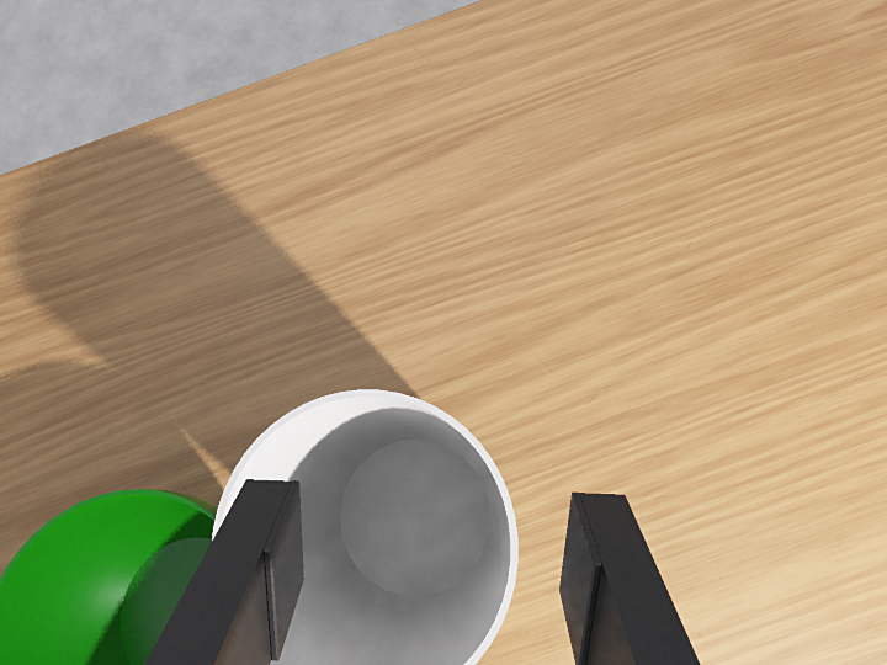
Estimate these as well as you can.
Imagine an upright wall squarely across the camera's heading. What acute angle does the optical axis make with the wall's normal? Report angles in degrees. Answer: 77°.
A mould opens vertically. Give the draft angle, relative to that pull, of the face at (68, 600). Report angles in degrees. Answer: 27°.
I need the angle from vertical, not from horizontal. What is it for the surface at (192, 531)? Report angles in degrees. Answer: 41°.
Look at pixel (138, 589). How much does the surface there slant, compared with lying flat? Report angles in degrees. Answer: 0°.
